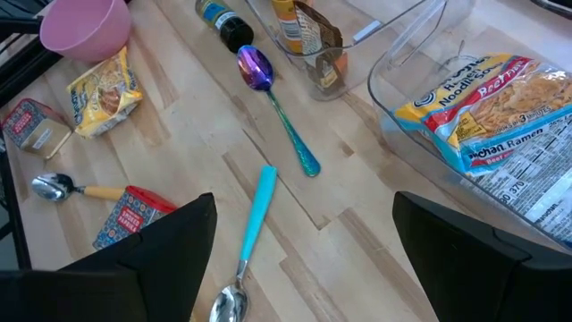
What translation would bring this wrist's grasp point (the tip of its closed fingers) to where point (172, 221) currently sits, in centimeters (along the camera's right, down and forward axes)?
(-4.2, -0.1, -2.8)

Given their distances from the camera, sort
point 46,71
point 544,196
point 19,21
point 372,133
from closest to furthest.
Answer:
1. point 544,196
2. point 372,133
3. point 19,21
4. point 46,71

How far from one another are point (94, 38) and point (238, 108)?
0.861ft

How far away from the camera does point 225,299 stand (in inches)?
12.40

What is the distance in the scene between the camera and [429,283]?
0.09 m

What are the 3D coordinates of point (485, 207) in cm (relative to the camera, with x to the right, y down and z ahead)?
(18.1, 4.4, 26.1)

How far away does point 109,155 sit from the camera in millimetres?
443

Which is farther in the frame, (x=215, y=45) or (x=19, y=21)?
(x=19, y=21)

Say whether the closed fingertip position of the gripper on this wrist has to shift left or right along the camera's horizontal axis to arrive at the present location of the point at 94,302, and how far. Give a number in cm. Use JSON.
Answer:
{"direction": "left", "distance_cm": 4.2}

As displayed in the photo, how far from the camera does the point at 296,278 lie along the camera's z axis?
30.9 centimetres

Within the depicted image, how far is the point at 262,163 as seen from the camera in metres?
0.36

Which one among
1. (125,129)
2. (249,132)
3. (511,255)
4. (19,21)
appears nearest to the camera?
(511,255)

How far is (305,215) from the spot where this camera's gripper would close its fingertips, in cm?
22.4

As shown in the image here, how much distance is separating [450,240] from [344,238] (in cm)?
23.5

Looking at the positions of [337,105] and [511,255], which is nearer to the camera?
[511,255]

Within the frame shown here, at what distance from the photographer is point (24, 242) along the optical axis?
1.424ft

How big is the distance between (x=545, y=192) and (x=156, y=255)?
0.979 ft

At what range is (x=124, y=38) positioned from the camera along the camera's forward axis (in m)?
0.49

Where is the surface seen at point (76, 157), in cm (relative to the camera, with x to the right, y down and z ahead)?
(-33.2, -0.1, 46.1)

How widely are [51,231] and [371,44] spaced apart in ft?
1.72

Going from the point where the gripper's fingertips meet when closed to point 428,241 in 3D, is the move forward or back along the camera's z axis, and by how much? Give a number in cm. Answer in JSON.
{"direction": "back", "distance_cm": 1.7}

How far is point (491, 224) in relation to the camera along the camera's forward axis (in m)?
0.27

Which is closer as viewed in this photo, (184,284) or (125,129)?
(184,284)

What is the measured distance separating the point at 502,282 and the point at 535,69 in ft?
0.86

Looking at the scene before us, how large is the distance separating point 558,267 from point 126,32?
23.29 inches

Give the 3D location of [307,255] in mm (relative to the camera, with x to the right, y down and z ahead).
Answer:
(24, 104, 314)

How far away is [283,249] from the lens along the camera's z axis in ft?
1.06
